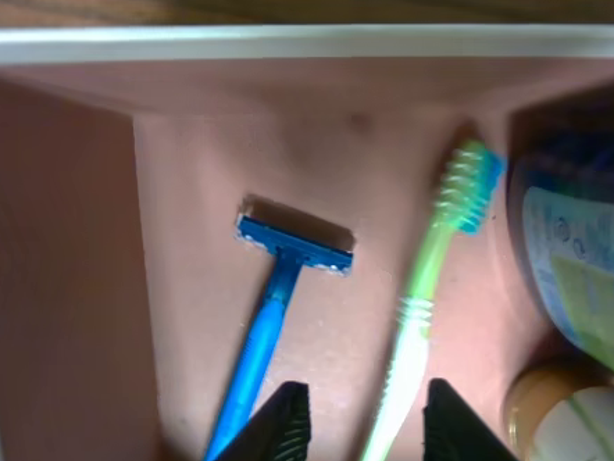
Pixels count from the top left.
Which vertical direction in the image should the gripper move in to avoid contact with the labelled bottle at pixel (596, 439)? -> Up.
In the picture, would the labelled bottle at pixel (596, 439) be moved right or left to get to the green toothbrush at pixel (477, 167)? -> Left.
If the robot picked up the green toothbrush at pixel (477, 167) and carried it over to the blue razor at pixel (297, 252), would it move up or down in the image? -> Down.
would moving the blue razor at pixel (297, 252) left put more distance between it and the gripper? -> Yes.
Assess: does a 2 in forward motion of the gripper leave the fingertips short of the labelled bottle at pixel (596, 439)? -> No.
